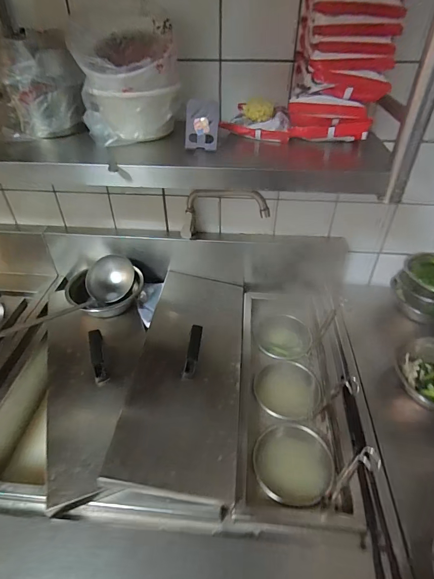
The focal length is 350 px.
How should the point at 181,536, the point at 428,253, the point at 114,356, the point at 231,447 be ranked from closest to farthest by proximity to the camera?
the point at 181,536 < the point at 231,447 < the point at 114,356 < the point at 428,253

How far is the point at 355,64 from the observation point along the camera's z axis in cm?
57.8

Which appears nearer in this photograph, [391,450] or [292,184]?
[391,450]

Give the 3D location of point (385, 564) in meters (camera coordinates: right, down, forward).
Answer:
(0.253, 0.412, 0.519)

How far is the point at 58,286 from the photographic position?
1.039 meters

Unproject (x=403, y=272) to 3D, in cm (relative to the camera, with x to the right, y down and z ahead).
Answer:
(48.6, -4.4, 90.2)

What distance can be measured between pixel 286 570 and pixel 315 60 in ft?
2.710

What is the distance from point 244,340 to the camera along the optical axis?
86.2 centimetres

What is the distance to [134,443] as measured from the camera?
0.608 meters

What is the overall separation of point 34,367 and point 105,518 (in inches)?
16.20

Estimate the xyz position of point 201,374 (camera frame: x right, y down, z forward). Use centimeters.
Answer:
(-3.3, 18.4, 74.8)

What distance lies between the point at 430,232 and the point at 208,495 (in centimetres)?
83.2

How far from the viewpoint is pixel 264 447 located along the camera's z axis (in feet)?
2.320

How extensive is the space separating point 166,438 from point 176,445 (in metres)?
0.023

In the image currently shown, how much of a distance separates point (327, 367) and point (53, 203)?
83.5 cm

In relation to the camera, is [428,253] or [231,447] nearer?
[231,447]

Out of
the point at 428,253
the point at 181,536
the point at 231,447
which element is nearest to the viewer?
the point at 181,536

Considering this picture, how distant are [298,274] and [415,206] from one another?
1.110 ft

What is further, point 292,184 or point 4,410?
point 292,184

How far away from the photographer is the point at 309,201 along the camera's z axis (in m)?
0.891

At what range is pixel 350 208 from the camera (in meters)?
0.910

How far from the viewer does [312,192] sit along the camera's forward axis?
87.0cm

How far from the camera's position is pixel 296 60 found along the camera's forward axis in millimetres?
691
